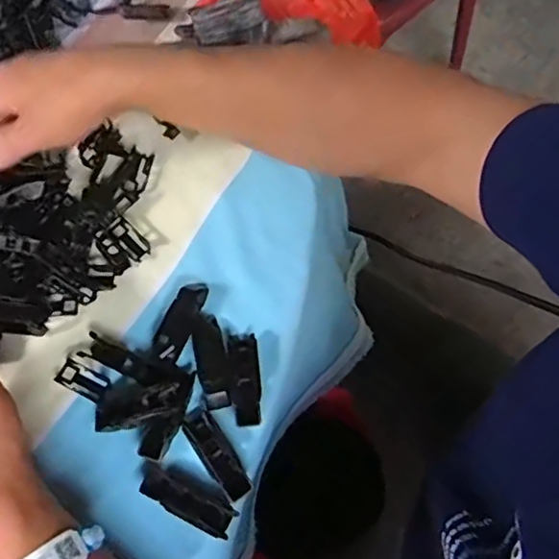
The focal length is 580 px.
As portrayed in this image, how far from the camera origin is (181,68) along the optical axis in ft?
1.304

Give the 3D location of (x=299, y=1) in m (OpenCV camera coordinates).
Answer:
(0.018, -0.252, 0.526)

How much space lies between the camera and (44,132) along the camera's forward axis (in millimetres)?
421

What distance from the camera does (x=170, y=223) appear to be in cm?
48.1

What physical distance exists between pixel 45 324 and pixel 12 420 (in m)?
0.107

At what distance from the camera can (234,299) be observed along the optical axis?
45.7 cm

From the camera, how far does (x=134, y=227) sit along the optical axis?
48.1 cm

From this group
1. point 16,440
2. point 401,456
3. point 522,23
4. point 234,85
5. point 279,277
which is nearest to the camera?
point 16,440

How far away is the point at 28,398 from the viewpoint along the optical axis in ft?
1.392

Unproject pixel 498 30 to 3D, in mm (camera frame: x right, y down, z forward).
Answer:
(597, -681, 1585)

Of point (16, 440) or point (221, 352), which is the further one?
point (221, 352)

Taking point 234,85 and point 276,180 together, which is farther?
point 276,180

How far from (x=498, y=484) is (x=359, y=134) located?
263 millimetres

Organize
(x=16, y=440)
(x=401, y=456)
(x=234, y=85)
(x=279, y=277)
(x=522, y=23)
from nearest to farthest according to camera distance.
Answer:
(x=16, y=440) < (x=234, y=85) < (x=279, y=277) < (x=401, y=456) < (x=522, y=23)

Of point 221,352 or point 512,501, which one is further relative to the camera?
point 221,352

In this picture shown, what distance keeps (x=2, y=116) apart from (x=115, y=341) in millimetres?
187

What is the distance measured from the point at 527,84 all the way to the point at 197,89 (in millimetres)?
1455

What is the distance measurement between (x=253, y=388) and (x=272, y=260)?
0.107 m

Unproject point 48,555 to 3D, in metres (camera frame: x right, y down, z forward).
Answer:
(-0.135, 0.162, 0.340)

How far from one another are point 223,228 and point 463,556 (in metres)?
0.295

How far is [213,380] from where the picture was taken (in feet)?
1.384

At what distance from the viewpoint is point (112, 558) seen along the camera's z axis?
1.209 feet

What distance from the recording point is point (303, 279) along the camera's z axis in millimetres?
462
